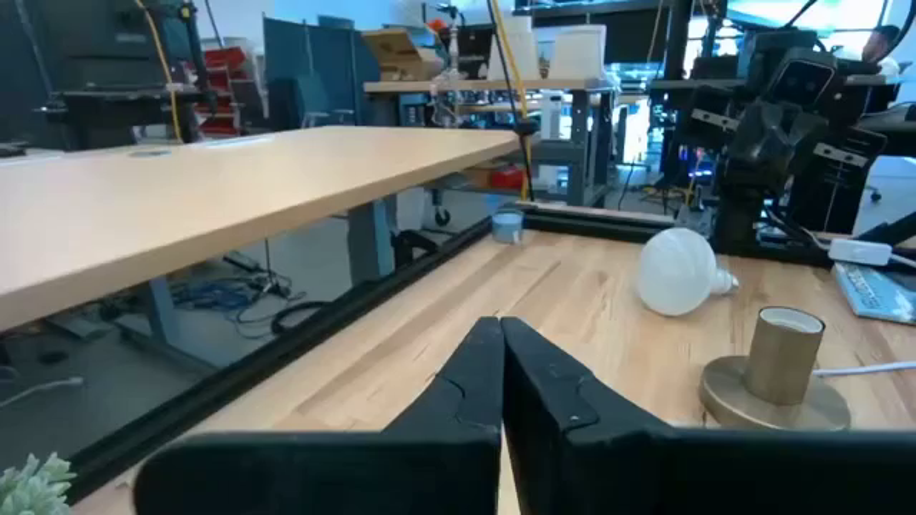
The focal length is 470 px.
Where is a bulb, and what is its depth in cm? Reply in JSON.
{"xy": [681, 276], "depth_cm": 48.5}
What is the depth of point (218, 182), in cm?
69.0
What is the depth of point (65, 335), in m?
2.01
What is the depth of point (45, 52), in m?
1.80
